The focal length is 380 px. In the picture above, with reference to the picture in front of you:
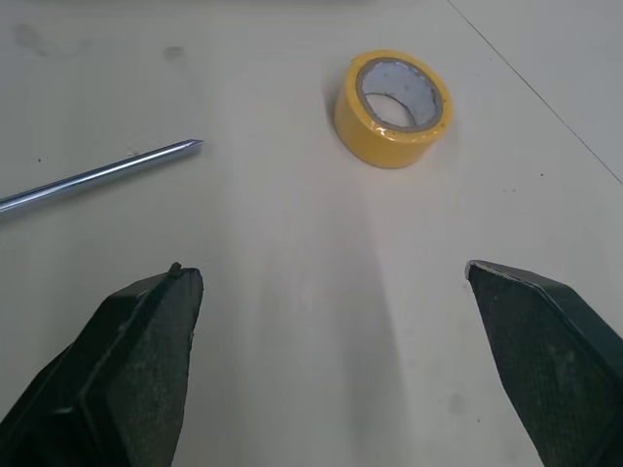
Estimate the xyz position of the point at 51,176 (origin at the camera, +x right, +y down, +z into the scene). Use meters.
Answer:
(-0.086, -0.019, 0.125)

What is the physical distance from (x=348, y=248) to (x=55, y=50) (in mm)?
131

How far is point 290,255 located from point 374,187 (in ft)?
0.149

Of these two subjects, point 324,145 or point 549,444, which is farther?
point 324,145

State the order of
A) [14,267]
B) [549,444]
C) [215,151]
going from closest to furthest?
[549,444]
[14,267]
[215,151]

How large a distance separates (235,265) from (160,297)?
0.056 meters

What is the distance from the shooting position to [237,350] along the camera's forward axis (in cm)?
12.0

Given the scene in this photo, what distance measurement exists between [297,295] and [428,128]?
8.3cm

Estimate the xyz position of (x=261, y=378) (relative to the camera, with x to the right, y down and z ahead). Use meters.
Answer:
(-0.016, 0.045, 0.119)

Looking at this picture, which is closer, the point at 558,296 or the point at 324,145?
the point at 558,296

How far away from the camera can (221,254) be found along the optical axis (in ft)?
0.425

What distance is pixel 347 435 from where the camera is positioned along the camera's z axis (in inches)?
4.72

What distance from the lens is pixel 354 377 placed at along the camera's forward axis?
0.126 metres

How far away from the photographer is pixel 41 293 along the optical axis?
0.371 ft

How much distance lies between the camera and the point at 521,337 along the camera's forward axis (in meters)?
0.075

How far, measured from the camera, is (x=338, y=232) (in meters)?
0.143

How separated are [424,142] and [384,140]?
0.057 ft

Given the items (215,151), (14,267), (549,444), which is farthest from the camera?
(215,151)

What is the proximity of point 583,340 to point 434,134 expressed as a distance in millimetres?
107

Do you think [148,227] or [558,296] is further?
[148,227]

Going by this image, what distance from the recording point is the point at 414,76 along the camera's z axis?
0.161 meters

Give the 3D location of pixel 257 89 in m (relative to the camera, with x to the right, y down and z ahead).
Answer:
(-0.022, -0.058, 0.154)

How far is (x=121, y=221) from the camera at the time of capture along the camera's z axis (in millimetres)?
125
